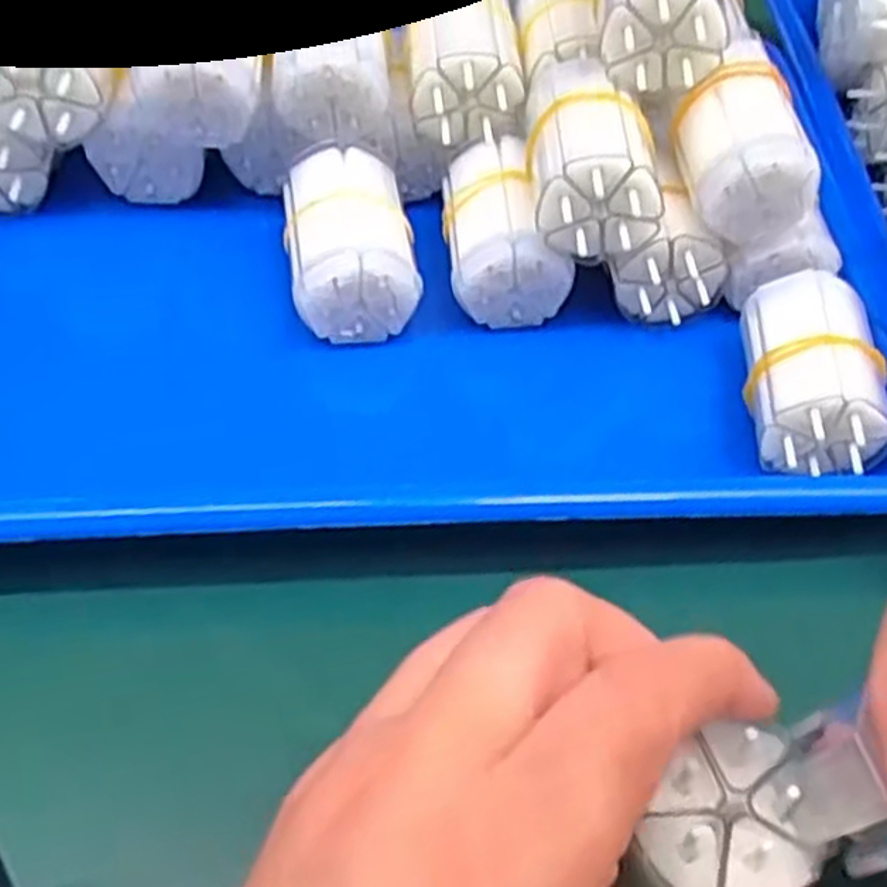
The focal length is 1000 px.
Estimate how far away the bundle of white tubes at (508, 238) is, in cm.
33.7
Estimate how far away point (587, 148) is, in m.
0.298
